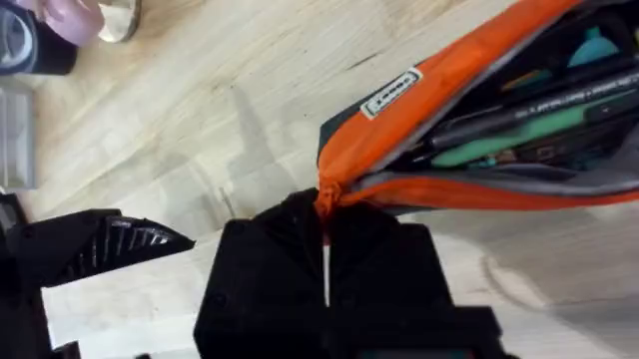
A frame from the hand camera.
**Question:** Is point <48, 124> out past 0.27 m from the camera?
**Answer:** yes

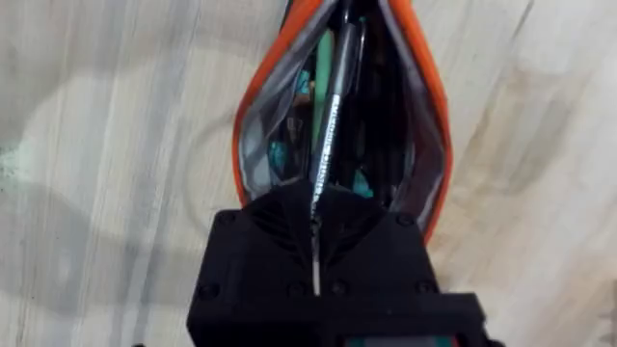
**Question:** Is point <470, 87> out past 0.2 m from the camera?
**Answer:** yes

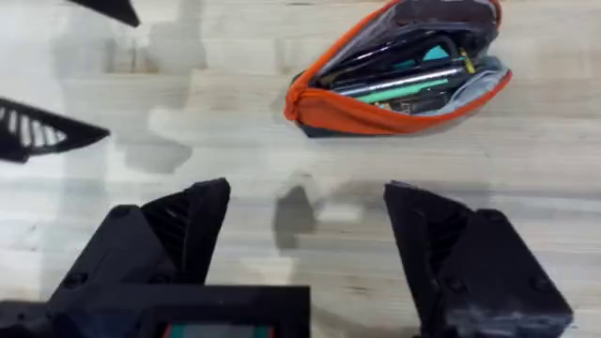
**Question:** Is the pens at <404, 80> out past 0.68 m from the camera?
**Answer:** no

